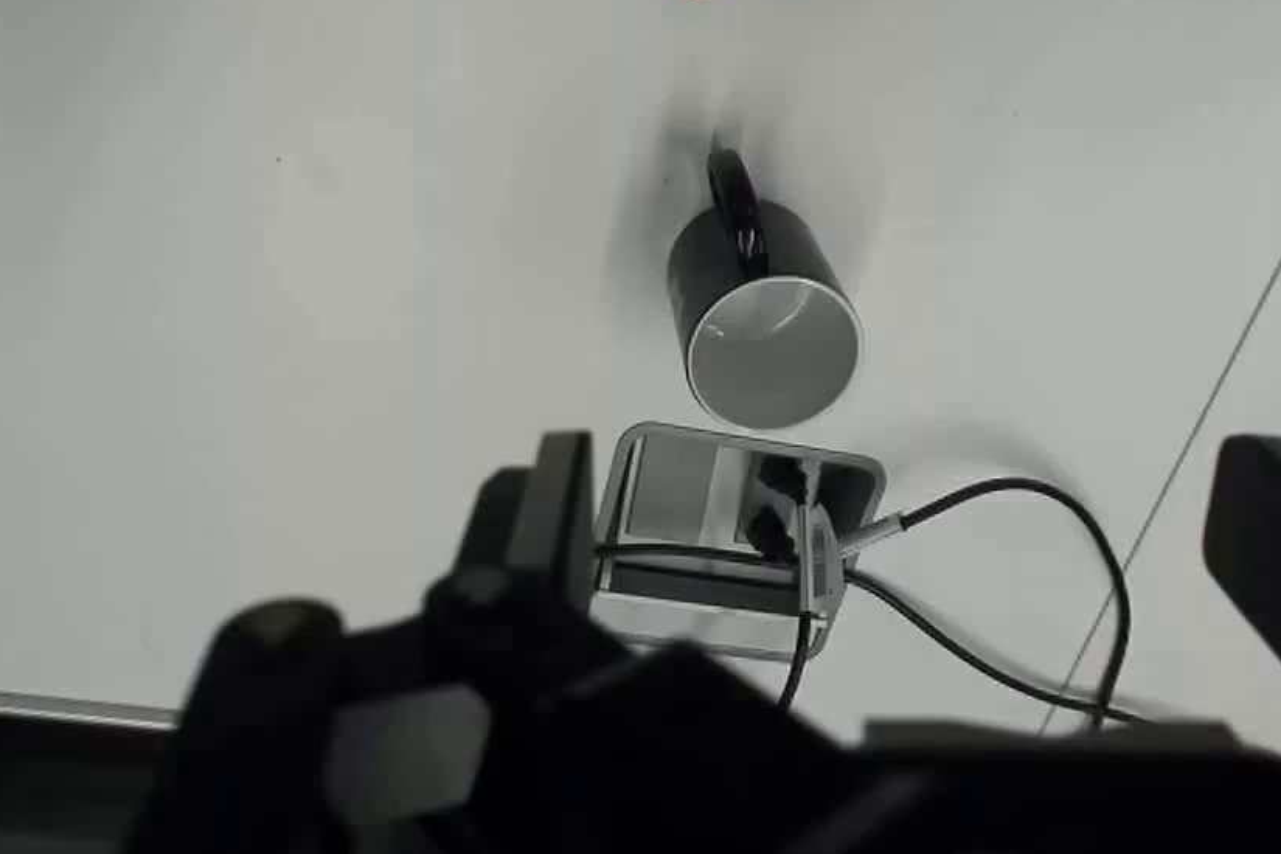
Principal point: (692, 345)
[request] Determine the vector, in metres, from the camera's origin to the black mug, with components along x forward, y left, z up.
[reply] [0.587, -0.040, 0.013]
